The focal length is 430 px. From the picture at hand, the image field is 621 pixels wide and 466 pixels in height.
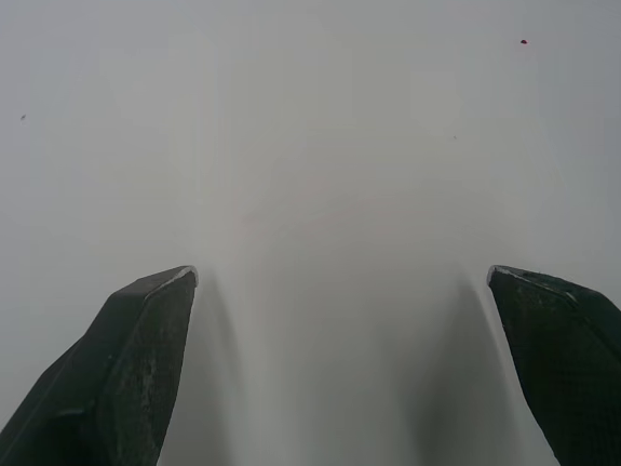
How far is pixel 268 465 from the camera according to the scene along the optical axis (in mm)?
95

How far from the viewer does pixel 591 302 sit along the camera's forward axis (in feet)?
0.234

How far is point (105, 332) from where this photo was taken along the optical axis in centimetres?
6.5

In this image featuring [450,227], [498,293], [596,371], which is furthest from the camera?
[450,227]

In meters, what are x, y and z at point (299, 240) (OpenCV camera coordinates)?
(-0.003, 0.002, 0.114)

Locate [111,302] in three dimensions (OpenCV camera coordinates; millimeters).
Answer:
(-33, 12, 70)

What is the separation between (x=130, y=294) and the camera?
2.84 inches

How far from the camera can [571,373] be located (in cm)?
7.1

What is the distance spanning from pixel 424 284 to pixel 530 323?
3.0cm

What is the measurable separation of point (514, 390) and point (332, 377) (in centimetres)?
4.3

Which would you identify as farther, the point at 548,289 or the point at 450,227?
the point at 450,227

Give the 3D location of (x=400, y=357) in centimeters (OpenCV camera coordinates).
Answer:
(2.2, 3.0, 10.3)

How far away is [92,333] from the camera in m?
0.064

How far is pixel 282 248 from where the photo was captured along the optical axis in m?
0.114

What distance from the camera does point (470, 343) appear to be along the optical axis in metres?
0.104

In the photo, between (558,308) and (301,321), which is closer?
(558,308)

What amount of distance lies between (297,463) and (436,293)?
52mm

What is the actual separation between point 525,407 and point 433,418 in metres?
0.022

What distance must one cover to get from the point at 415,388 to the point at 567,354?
0.038 meters

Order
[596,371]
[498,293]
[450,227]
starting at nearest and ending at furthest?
[596,371] < [498,293] < [450,227]

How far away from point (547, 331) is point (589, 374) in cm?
1.2

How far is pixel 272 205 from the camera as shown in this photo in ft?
0.388
